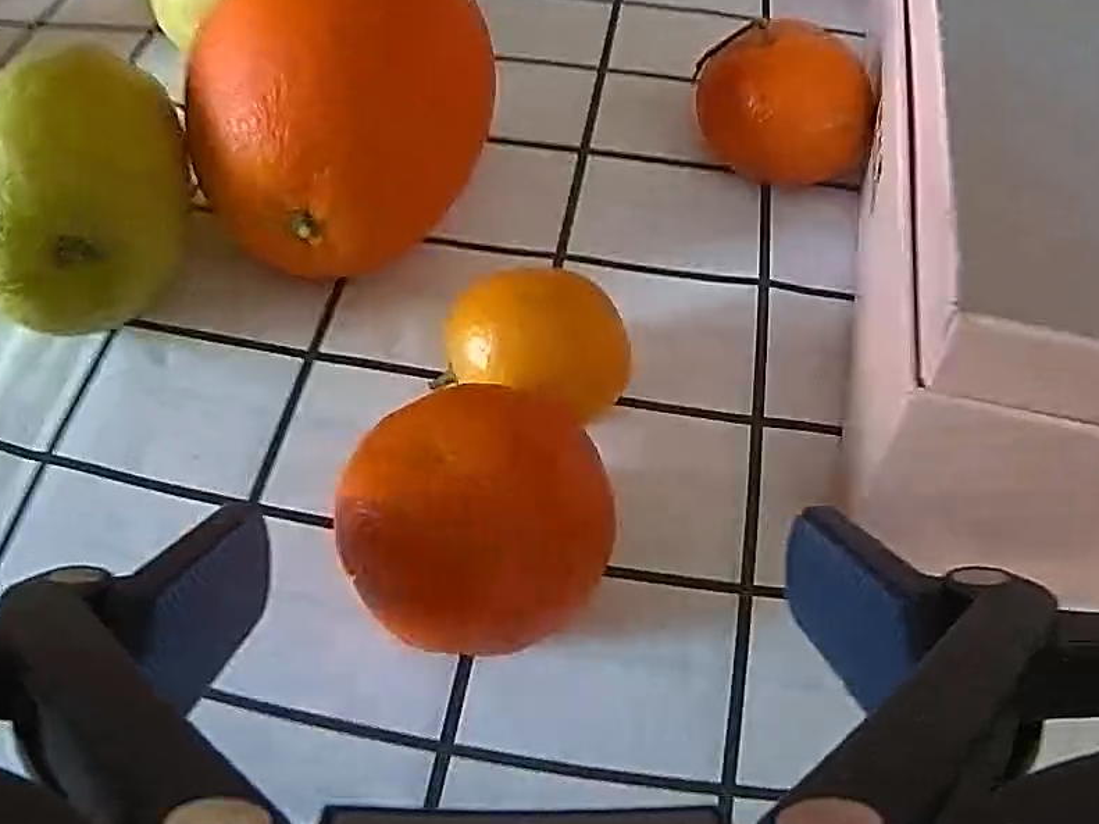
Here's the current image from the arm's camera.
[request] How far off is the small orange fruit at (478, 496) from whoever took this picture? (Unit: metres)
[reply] About 0.156 metres
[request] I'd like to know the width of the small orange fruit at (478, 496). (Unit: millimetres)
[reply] About 44 millimetres
